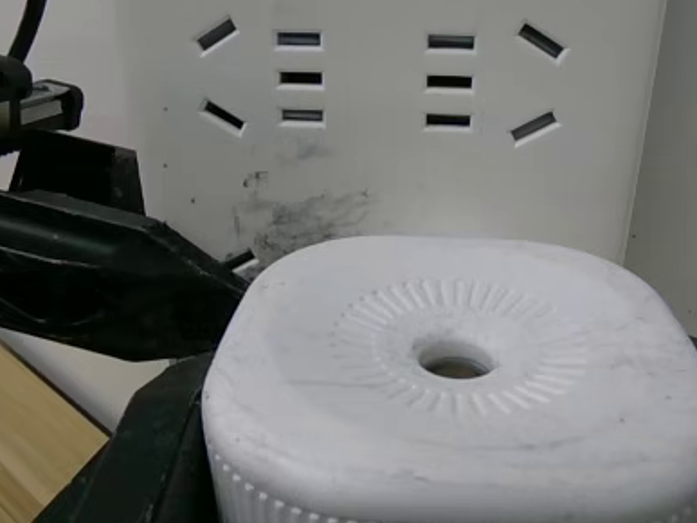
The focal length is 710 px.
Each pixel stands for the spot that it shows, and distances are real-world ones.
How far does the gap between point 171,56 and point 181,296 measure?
3.8 centimetres

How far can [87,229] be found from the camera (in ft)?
0.390

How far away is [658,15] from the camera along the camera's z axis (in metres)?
0.098

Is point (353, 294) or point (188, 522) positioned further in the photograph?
point (353, 294)

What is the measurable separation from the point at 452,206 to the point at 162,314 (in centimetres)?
5.2

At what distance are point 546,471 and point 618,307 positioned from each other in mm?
33

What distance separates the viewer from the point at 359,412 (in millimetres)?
68

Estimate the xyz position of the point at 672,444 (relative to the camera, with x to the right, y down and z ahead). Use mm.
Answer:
(31, 17, 63)

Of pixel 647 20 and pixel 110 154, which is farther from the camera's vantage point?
pixel 110 154

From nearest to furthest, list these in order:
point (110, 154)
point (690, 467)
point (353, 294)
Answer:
point (690, 467)
point (353, 294)
point (110, 154)

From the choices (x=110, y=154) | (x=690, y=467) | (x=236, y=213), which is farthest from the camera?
(x=110, y=154)

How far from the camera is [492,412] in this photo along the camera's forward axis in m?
0.068

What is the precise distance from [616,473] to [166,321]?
3.19 inches

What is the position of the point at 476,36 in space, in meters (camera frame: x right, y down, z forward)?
(0.019, -0.033, 0.103)

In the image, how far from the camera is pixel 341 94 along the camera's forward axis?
10.9cm

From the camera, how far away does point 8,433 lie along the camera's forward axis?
17.91 inches

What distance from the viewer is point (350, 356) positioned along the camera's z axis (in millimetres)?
77

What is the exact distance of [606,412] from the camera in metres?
0.067

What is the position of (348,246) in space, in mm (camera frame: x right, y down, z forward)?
(0, -2, 100)

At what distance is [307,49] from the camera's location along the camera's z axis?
0.350ft

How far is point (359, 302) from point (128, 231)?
0.048 m

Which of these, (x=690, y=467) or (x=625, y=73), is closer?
(x=690, y=467)

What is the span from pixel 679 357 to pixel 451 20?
0.057 metres
